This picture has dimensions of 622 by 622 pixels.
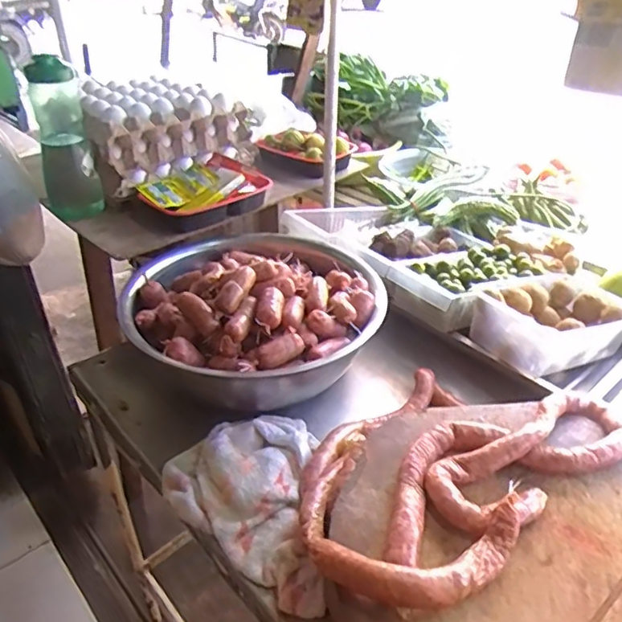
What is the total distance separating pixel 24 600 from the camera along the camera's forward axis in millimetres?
1250

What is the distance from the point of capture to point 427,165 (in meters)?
1.416

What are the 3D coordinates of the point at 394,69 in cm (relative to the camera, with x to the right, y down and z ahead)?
(24.4, -71.0, 163.8)

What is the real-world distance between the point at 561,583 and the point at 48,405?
1305 millimetres

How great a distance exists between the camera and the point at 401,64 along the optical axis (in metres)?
1.641

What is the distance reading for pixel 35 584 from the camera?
1.271 metres

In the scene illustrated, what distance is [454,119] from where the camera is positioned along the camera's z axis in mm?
1470

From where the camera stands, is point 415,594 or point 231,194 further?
point 231,194

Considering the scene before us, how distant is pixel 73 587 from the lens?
123.6 cm

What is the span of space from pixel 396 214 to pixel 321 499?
70.1 cm

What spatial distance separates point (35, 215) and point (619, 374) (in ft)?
3.259

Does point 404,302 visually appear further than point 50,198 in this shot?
No

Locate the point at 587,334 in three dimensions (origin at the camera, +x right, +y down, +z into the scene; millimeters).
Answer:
(381, 33, 768)

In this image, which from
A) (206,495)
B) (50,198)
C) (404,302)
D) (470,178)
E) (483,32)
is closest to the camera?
(206,495)

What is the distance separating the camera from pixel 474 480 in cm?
55.9

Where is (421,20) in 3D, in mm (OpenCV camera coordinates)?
(327, -859, 1647)

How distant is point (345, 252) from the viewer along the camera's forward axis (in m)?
0.919

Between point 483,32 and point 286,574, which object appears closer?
point 286,574

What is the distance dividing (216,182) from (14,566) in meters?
1.032

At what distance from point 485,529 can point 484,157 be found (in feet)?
3.708

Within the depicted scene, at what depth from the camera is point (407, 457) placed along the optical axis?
1.854 ft

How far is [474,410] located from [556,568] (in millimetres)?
198

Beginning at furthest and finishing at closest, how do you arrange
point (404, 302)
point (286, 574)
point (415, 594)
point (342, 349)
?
point (404, 302)
point (342, 349)
point (286, 574)
point (415, 594)
